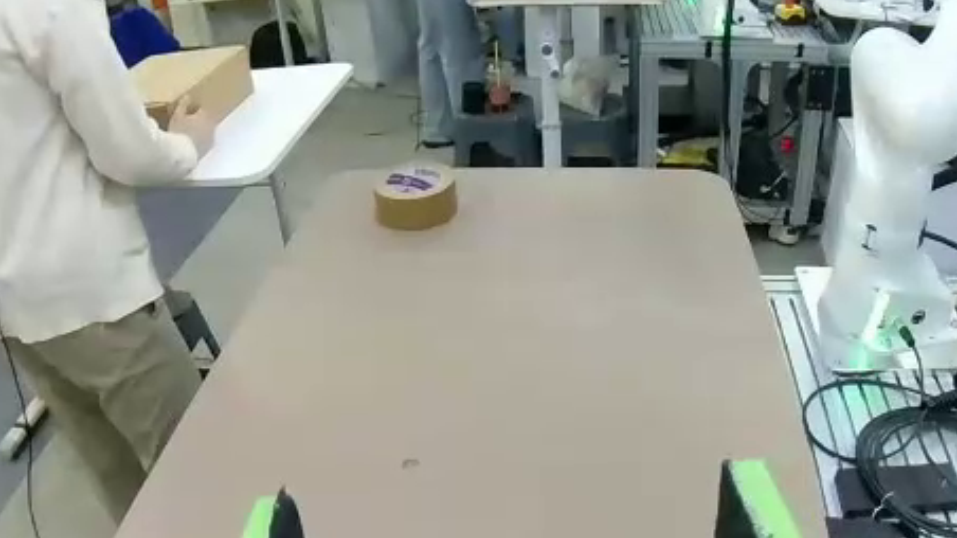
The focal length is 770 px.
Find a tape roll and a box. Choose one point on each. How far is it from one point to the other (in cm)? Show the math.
Tape roll: at (418, 195), depth: about 97.3 cm
Box: at (214, 77), depth: about 137.0 cm
Difference across the image: about 47.1 cm
Depth difference = 137.0 - 97.3 = 39.7 cm
Total distance = sqrt(difference across the image^2 + depth difference^2) = sqrt(47.1^2 + 39.7^2) = 61.6 cm
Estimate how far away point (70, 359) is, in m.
1.08
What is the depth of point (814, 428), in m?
0.82
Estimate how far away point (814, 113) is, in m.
2.21
